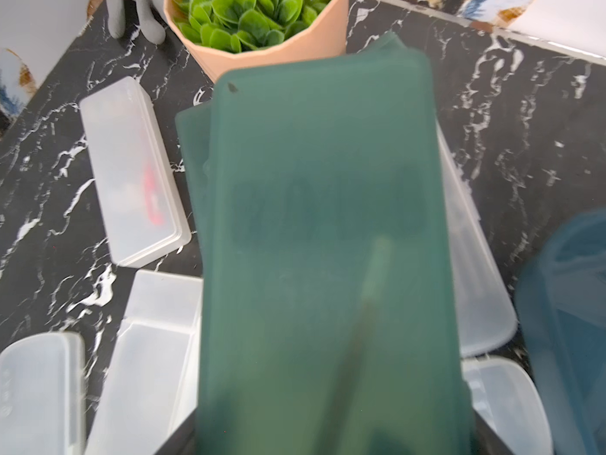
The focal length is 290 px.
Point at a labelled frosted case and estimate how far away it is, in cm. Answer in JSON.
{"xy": [144, 221], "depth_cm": 27.6}
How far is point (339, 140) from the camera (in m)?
0.083
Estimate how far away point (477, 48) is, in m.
0.317
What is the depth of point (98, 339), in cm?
27.8
